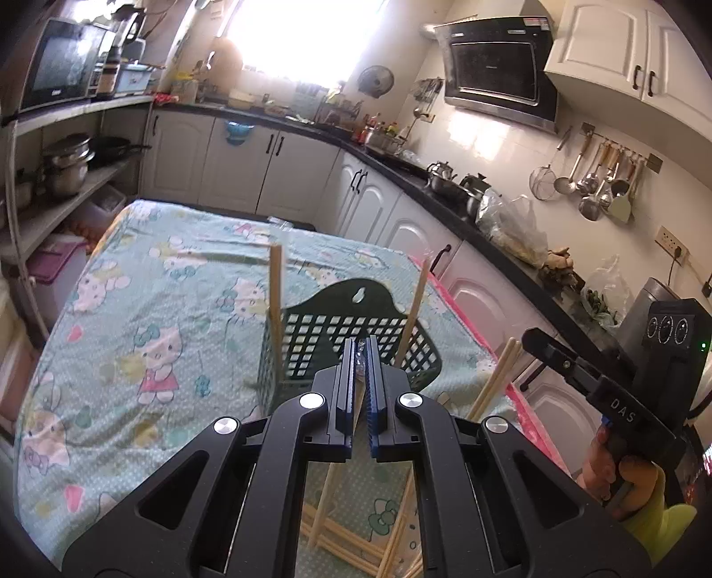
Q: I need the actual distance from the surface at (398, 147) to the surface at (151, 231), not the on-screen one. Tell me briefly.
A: They're about 159 cm apart.
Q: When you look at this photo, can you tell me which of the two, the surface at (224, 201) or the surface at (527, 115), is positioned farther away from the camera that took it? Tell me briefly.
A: The surface at (224, 201) is further away.
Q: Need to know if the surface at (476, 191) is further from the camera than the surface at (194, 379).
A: yes
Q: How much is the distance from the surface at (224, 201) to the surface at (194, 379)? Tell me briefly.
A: roughly 161 cm
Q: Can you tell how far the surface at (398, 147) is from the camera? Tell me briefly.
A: Estimated at 162 cm.
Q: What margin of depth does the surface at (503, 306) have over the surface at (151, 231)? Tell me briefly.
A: The surface at (503, 306) is 20 cm farther back.
